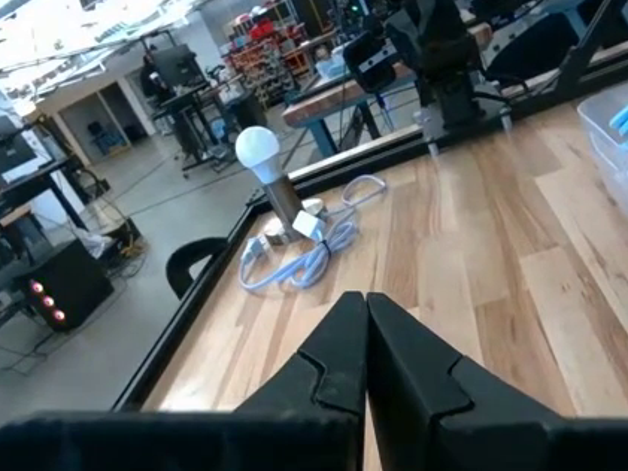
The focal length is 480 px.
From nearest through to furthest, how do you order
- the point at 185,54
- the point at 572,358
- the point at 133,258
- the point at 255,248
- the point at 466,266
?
the point at 572,358, the point at 466,266, the point at 255,248, the point at 133,258, the point at 185,54

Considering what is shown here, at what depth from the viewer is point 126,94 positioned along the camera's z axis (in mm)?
5289

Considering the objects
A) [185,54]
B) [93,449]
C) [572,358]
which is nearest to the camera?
[93,449]

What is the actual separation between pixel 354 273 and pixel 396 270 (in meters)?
0.050

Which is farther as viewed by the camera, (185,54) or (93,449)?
(185,54)

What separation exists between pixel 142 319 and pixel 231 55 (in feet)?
11.243

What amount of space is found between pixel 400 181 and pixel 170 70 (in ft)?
17.030

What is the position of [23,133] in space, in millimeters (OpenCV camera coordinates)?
(-2547, -896, 4266)

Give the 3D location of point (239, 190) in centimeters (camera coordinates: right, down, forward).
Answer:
(-73.5, -45.0, 482.0)

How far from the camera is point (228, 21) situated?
535.3cm

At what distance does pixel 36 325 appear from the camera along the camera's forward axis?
369.5 cm

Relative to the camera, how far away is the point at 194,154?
588.7cm

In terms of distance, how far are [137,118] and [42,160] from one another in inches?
52.20

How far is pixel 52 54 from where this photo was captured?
4859 mm

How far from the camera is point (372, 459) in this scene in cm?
29.6

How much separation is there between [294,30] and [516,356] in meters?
5.568

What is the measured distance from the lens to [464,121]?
704 millimetres

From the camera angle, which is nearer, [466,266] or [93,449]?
[93,449]

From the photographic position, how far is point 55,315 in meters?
3.466

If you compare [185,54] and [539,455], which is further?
[185,54]

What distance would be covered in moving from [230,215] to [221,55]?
2.187m

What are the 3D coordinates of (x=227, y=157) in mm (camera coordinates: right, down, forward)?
(-1080, -982, 6102)

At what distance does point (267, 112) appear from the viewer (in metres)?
5.793
